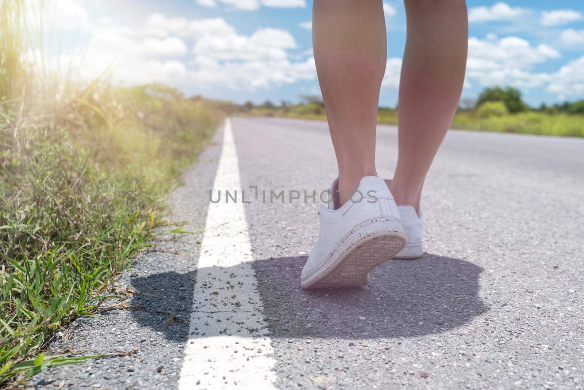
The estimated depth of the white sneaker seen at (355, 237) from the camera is 974 mm.
